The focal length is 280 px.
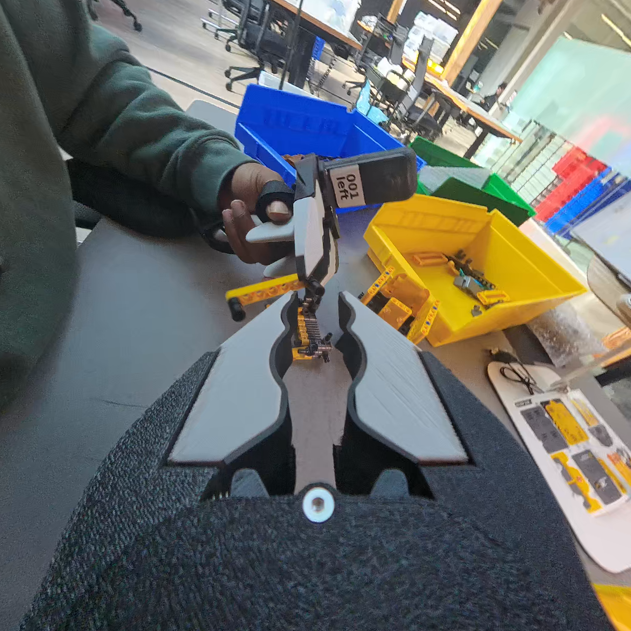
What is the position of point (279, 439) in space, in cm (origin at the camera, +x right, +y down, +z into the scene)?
(-0.9, 3.1, 7.0)

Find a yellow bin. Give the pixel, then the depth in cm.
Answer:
(440, 218), 47.9 cm

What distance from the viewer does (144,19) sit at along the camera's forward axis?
303.8cm

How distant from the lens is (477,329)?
0.371m

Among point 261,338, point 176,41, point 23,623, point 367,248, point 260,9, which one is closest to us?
point 261,338

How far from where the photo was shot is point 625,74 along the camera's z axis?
3.482 m

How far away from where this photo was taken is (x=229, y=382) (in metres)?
0.082

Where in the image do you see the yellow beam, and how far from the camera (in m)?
(265,293), 0.168 m

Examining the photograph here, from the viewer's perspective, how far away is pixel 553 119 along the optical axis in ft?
13.855

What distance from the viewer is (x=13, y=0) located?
0.220 metres

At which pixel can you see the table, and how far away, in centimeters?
(149,295), 26.9 centimeters

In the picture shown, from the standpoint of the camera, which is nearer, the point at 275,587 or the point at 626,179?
the point at 275,587

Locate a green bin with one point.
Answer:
[458, 197]

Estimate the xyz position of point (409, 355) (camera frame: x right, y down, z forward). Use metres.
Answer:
(0.031, 0.013, 0.092)

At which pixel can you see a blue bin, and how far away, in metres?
[294, 127], 0.548 metres

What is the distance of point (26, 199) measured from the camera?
0.215m

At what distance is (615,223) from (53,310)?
536 mm

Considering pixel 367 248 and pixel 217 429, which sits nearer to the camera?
pixel 217 429

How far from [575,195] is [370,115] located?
3.647 meters

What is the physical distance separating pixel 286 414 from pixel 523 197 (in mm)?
5928

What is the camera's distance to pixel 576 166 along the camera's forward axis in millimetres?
3965

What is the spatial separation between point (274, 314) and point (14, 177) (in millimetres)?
239

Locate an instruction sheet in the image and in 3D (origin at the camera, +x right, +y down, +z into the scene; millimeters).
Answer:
[575, 444], at (314, 156, 330)
